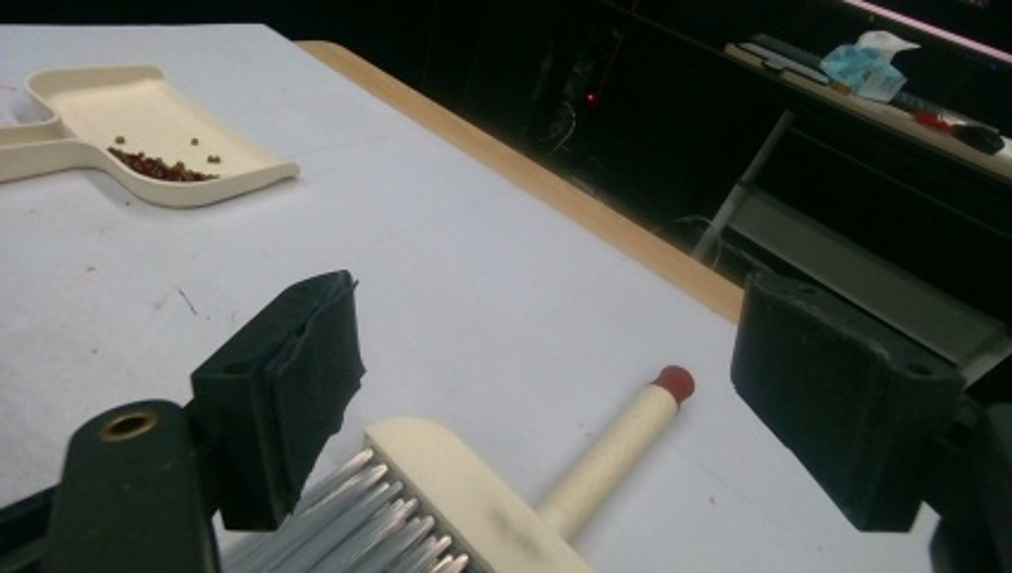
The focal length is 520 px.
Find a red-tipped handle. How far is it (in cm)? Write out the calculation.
Position in the image: (619, 442)
Edge pixels: (601, 433), (636, 462)
Size in pixels = √((636 - 601)² + (462 - 433)²) = 45 px
Actual size ≈ 2.1 cm
Distance from the camera = focal length · actual size / size in pixels = 520 · 2.1 / 45 = 24.3 cm
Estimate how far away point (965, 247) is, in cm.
131.5
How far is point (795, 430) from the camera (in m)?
0.082
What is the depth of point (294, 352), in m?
0.073
